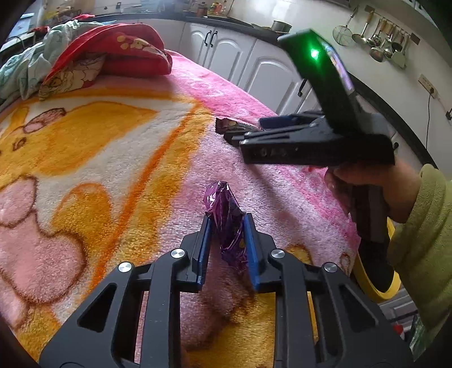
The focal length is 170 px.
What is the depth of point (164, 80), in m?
0.266
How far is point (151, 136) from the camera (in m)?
0.168
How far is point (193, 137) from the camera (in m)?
0.187
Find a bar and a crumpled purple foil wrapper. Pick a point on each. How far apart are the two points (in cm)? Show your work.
Bar: pixel (228, 124), depth: about 20.1 cm
Crumpled purple foil wrapper: pixel (220, 198), depth: about 11.8 cm
Offset in the image plane: about 7.9 cm
Depth offset = 20.1 - 11.8 = 8.3 cm
Total distance = sqrt(offset in the image plane^2 + depth offset^2) = sqrt(7.9^2 + 8.3^2) = 11.5 cm
